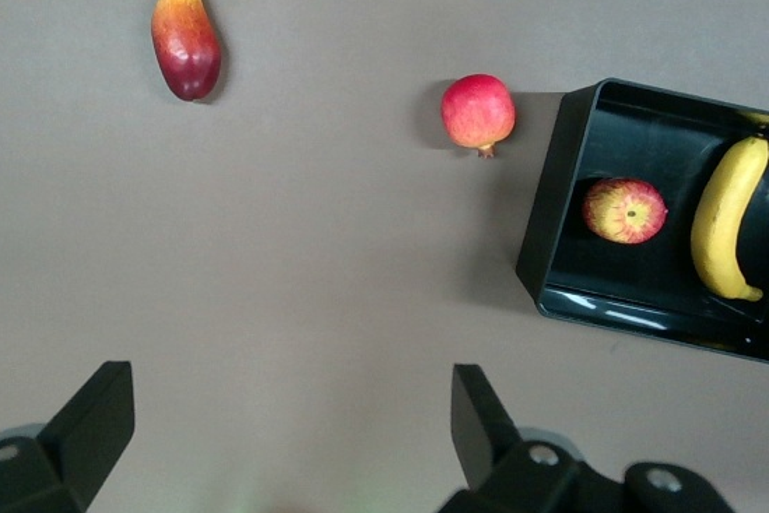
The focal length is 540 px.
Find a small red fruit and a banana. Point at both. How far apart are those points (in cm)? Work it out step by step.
Small red fruit: pixel (478, 105), depth: about 54.5 cm
Banana: pixel (733, 182), depth: about 57.0 cm
Difference in the image plane: about 28.9 cm
Depth difference = 57.0 - 54.5 = 2.5 cm
Distance = sqrt(difference in the image plane^2 + depth difference^2) = sqrt(28.9^2 + 2.5^2) = 29.0 cm
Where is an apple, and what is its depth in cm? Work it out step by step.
Location: (624, 210)
Edge pixels: (625, 178), (625, 243)
Size in the image = 243 - 178 = 65 px
True size: about 6.9 cm
Distance = focal length * true size / size in the image = 540 * 6.9 / 65 = 57.3 cm
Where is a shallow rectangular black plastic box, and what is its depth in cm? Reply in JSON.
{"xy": [618, 129], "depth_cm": 61.1}
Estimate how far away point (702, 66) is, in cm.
60.0
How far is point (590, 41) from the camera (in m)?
0.60
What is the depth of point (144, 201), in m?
0.64
